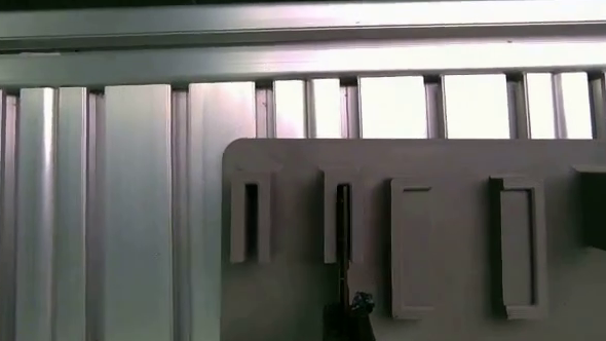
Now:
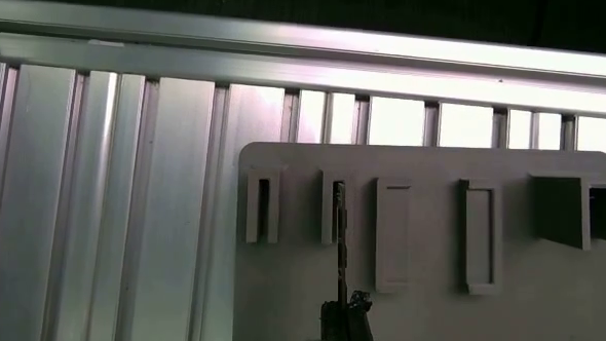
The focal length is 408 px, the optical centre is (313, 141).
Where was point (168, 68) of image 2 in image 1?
[115, 74]
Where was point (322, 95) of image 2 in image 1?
[299, 83]
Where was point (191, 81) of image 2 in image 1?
[143, 87]
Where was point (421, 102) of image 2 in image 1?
[419, 77]
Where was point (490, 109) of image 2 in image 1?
[502, 76]
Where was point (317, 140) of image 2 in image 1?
[301, 137]
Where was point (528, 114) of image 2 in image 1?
[547, 77]
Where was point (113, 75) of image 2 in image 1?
[48, 91]
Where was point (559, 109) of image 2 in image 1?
[584, 66]
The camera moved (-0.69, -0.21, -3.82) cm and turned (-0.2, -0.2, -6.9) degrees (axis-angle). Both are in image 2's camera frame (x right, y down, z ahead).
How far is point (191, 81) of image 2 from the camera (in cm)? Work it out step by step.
Match in image 1: (143, 87)
Lens distortion: small
With the camera's turn undone = (143, 87) rotated by (0.2, 0.2, 6.9) degrees = (152, 66)
Shift in x = 152 − 191 = -39 px
Pixels from centre = 152 − 313 = -161 px
Depth = (focal length × move right − pixels from centre × move ahead) / shift = (408 × (-0.69) − (-161) × (-3.82)) / (-39) = (-281.52 − 615.02) / (-39) = -896.54 / (-39) = 23.0 cm
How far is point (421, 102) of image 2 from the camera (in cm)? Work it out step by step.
Match in image 1: (419, 77)
Lens distortion: small
With the camera's turn undone = (419, 77) rotated by (0.2, 0.2, 6.9) degrees = (428, 89)
Shift in y = 89 − 102 = -13 px
Pixels from centre = 89 − 141 = -52 px
Depth = (focal length × move down − pixels from centre × move ahead) / shift = (408 × (-0.21) − (-52) × (-3.82)) / (-13) = (-85.68 − 198.64) / (-13) = -284.32 / (-13) = 21.9 cm
